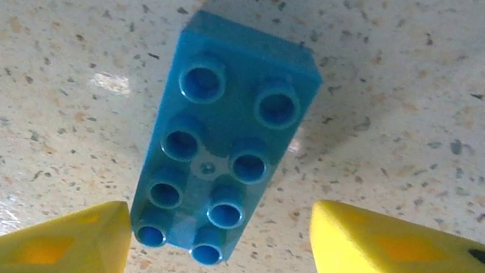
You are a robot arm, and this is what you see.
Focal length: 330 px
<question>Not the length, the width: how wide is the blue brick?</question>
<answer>3.0 cm</answer>
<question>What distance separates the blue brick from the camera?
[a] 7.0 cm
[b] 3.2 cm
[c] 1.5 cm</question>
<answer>[a] 7.0 cm</answer>
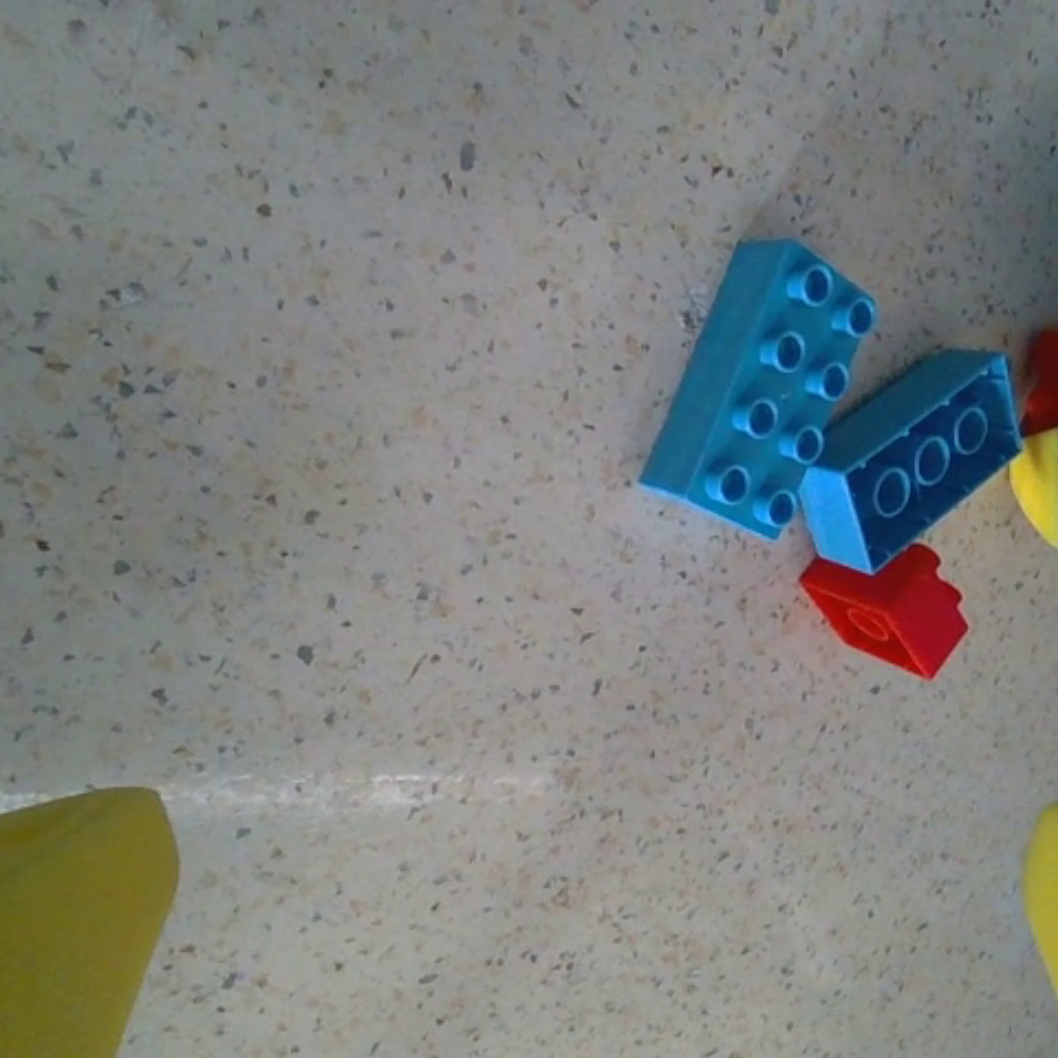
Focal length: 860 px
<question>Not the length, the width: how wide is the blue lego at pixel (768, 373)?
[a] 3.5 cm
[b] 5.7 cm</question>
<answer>[a] 3.5 cm</answer>
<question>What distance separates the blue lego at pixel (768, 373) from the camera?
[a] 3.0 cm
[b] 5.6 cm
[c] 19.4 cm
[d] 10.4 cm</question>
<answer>[c] 19.4 cm</answer>
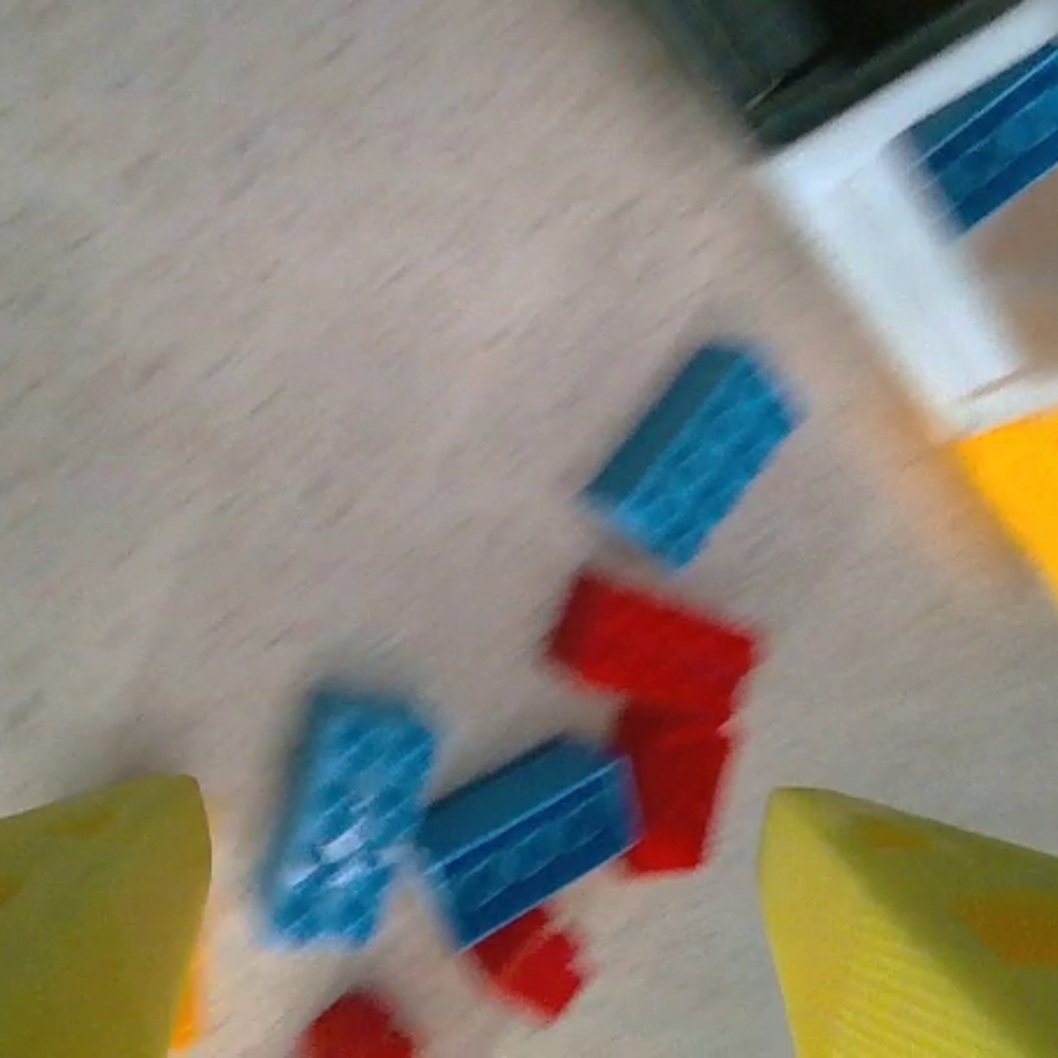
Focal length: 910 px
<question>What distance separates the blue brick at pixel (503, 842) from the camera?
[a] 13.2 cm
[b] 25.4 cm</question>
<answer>[b] 25.4 cm</answer>
